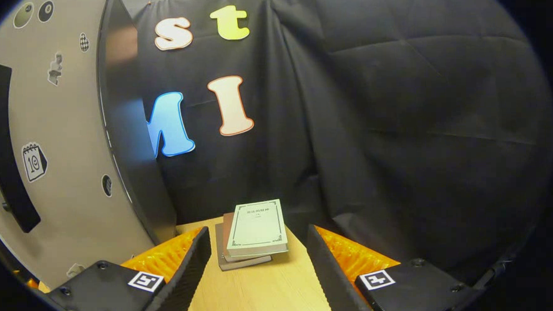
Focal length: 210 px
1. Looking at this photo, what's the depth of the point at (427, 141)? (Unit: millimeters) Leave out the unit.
532
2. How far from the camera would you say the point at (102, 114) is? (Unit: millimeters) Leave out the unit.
275
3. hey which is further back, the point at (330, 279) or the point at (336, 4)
point at (336, 4)
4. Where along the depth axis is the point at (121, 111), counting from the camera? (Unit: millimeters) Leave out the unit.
354
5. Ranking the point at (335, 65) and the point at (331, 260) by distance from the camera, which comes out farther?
point at (335, 65)
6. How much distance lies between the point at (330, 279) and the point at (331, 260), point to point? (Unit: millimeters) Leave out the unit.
13
